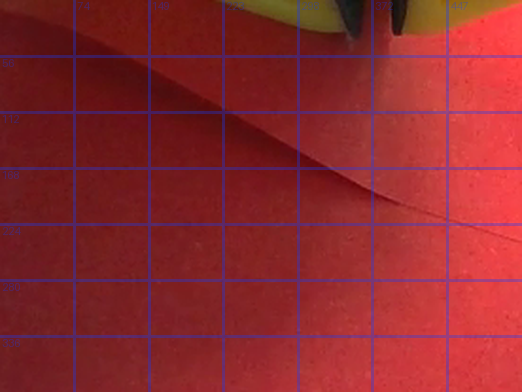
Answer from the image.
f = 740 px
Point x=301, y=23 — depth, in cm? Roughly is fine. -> 9
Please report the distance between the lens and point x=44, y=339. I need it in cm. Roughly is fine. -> 7
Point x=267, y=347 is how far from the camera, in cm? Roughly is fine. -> 8
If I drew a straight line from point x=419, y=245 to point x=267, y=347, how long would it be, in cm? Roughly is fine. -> 2
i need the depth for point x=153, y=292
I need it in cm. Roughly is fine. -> 8
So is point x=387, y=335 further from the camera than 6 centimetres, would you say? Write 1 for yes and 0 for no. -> 1
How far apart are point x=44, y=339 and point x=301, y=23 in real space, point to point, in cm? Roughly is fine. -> 4
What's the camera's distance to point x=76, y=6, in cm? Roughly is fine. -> 8
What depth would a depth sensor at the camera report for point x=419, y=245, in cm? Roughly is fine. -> 9
